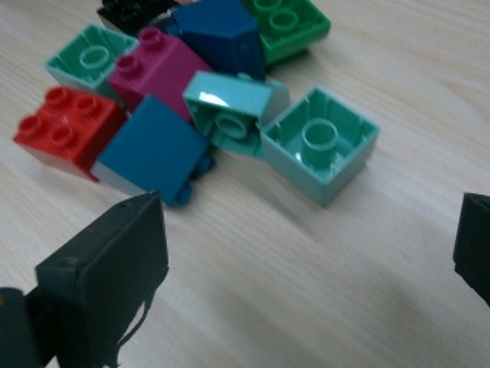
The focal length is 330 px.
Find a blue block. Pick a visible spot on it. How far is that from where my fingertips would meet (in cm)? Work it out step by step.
Where the fingertips would meet: at (307, 203), depth: about 11.2 cm
Blue block: at (215, 26), depth: about 14.2 cm
Ahead = object depth - fingertip depth = 14.2 - 11.2 = 3.0 cm
Right of the fingertips: about -3.7 cm
Down from the fingertips: about -7.3 cm
Distance = sqrt(ahead^2 + right^2 + down^2) = sqrt(3.0^2 + (-3.7)^2 + (-7.3)^2) = 8.7 cm
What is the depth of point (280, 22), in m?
0.16
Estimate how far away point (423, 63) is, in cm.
16.7
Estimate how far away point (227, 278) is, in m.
0.12
